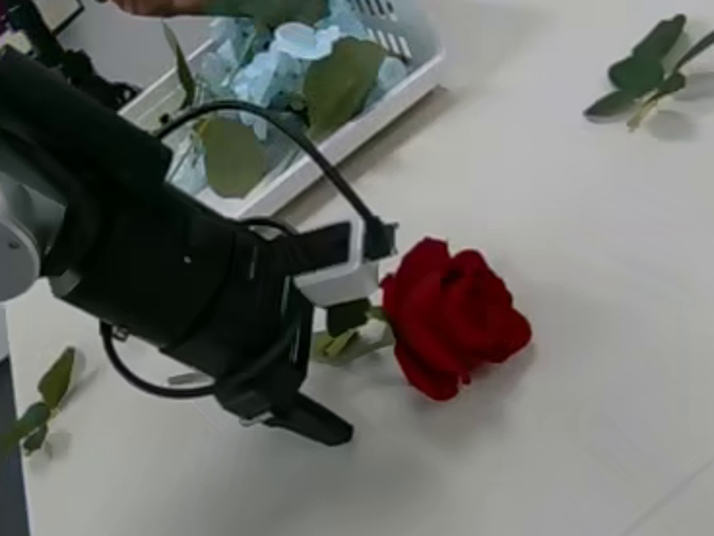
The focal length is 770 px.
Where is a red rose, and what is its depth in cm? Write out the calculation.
Position in the image: (441, 319)
Endpoints: (404, 258), (479, 364)
Size in the image = sqrt((479 - 404)**2 + (364 - 258)**2) = 130 px
Physical size ~ 7.9 cm
Distance from the camera = focal length * physical size / size in the image = 770 * 7.9 / 130 = 46.8 cm
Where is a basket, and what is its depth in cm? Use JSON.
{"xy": [396, 4], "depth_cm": 74.5}
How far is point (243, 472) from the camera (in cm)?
52.9
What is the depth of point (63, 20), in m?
2.265
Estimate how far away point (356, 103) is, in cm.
70.7
